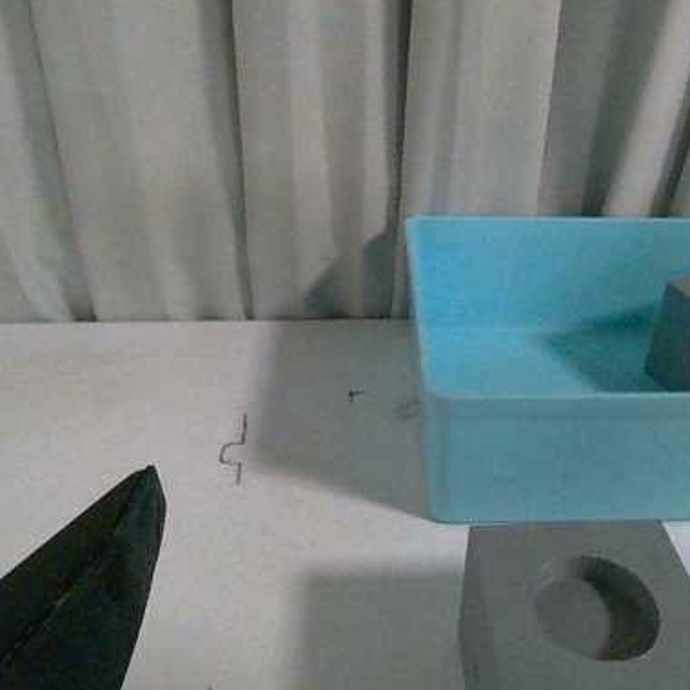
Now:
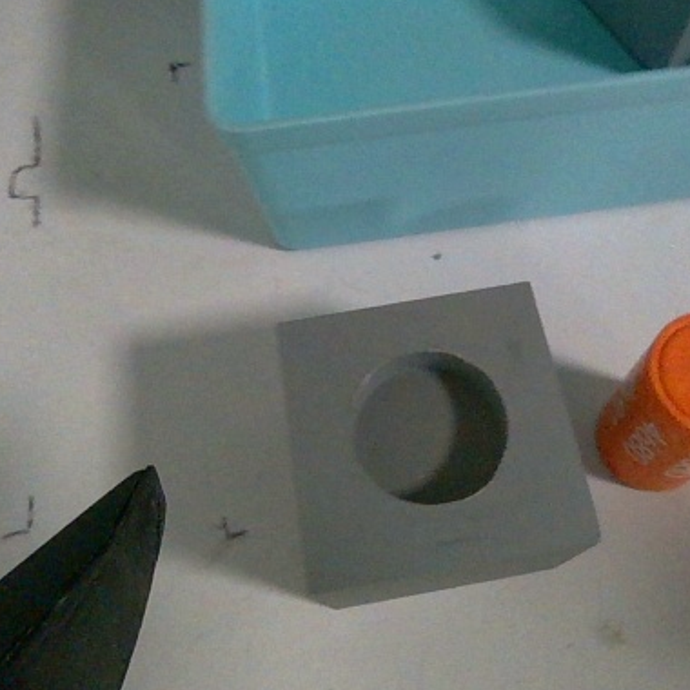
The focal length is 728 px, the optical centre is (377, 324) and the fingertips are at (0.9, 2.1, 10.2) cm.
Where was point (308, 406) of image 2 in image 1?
[497, 583]
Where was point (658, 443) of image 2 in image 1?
out of view
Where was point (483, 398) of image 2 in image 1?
[633, 602]
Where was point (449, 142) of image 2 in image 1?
[586, 430]
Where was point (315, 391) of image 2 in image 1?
[502, 573]
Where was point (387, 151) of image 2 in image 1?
[541, 431]
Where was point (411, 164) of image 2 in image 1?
[555, 446]
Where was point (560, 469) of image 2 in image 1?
out of view
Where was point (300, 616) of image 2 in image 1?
out of view
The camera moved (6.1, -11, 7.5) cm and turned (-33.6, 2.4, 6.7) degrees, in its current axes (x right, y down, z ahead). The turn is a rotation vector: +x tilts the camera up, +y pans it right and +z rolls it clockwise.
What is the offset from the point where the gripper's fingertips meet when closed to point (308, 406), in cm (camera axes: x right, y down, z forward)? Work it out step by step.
Same point in image 1: (497, 583)
Lens distortion: small
Without the rotation = (497, 583) rotated by (33.6, -2.4, -6.7) degrees = (466, 129)
Disparity in y = 129 − 406 = -277 px
Pixels from centre = 129 − 324 = -195 px
Depth = (focal length × move down − pixels from centre × move ahead) ÷ disparity = (728 × (-11) − (-195) × 7.5) ÷ (-277) = (-8008 − (-1462.5)) ÷ (-277) = -6545.5 ÷ (-277) = 23.6 cm
Right of the camera = (x − centre x) × depth ÷ focal length = (308 − 377) × 23.6 ÷ 728 = -2.2 cm
Down from the camera = (y − centre y) × depth ÷ focal length = (406 − 324) × 23.6 ÷ 728 = 2.7 cm
From the fingertips = (right, down, depth) − fingertips = (-2.2, 2.7, 23.6) − (0.9, 2.1, 10.2) = (-3.1, 0.6, 13.4) cm
Would closing now pinch that exact spot? no
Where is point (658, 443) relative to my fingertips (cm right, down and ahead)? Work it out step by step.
Same point in image 1: out of view, so can't triangulate
Estimated depth ≈ 25.2 cm
Right of the camera = (x − centre x) × depth ÷ focal length = (658 − 377) × 25.2 ÷ 728 = 9.7 cm
Down from the camera = (y − centre y) × depth ÷ focal length = (443 − 324) × 25.2 ÷ 728 = 4.1 cm
From the fingertips = (right, down, depth) − fingertips = (9.7, 4.1, 25.2) − (0.9, 2.1, 10.2) = (8.8, 2.0, 15.0) cm
Would closing now pinch that exact spot? no
